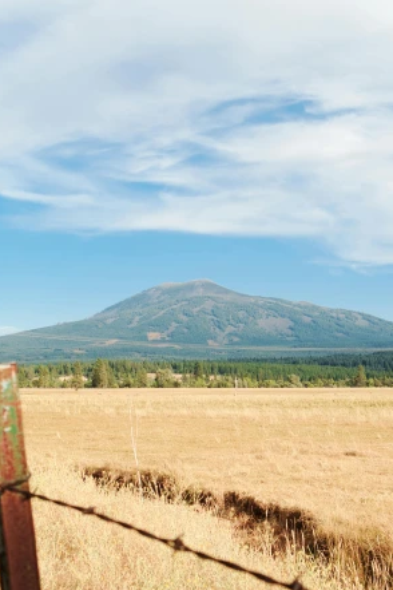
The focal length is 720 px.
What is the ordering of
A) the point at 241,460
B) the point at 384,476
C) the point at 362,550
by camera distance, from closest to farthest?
the point at 362,550 < the point at 384,476 < the point at 241,460

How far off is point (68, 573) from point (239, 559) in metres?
2.07

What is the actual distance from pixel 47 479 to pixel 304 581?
621cm

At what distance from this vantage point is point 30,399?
74.7 metres

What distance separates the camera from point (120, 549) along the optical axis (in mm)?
8212

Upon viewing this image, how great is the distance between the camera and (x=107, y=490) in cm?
1451

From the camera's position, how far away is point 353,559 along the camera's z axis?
35.7 feet

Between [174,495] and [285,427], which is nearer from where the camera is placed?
[174,495]

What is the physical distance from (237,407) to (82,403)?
50.5 ft

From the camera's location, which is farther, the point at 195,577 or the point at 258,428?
the point at 258,428

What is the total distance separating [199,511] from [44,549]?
5760mm

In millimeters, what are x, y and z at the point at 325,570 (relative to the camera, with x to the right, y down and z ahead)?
(1674, 3590, 9110)

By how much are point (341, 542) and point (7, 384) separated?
1038 centimetres

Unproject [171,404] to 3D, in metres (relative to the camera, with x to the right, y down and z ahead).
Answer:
(-2.02, 9.15, 58.77)

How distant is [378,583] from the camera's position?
955 centimetres

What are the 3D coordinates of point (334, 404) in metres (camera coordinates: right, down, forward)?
(11.37, 9.11, 58.11)

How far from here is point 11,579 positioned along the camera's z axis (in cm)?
212

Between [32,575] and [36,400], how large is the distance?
70.6 metres

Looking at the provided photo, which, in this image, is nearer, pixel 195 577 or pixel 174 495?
pixel 195 577

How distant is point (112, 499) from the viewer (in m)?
11.9

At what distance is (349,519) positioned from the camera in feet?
40.5

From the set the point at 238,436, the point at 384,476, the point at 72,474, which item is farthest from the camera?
the point at 238,436

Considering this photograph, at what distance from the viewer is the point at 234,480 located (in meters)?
17.0
